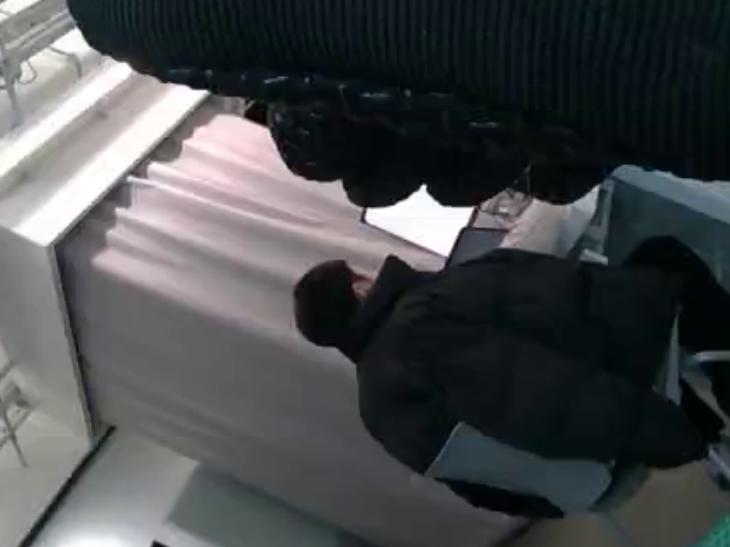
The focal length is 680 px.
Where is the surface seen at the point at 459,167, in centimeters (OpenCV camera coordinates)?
(1.7, -1.9, 11.9)

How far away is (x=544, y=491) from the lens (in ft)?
3.986

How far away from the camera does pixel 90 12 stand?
90 millimetres

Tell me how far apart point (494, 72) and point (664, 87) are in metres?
0.017

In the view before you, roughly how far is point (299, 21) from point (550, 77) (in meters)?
0.029

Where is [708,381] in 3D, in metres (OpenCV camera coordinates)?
(0.713, 0.223, 1.394)

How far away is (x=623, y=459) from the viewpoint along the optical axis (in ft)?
3.617

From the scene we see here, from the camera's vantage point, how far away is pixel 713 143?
0.219 feet

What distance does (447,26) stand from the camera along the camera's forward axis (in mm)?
71

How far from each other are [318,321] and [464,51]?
1395 mm

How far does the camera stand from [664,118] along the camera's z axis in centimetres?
6.7

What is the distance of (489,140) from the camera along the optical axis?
78 mm

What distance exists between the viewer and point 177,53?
0.281 ft

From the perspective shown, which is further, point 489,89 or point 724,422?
point 724,422

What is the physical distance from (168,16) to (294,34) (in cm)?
1.7

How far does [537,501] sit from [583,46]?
1.321m

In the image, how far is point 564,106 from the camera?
7.0cm

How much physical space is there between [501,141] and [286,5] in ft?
0.095

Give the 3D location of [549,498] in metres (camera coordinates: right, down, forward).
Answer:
(0.334, 0.408, 1.229)
